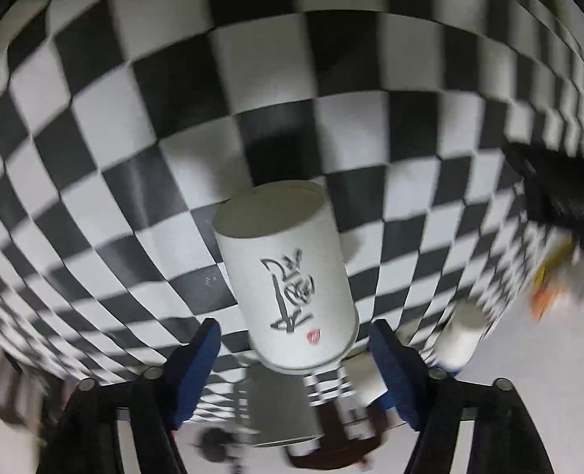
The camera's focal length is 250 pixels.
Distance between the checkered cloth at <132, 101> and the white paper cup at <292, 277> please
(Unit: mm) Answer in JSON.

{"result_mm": 124}

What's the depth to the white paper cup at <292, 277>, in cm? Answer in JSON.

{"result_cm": 10.7}

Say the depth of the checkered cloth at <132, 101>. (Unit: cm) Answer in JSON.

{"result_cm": 10.0}

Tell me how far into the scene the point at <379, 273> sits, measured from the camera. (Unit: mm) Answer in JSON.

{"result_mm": 227}

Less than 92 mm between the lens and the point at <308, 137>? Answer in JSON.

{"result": false}

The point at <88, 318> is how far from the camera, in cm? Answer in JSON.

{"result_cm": 19.4}

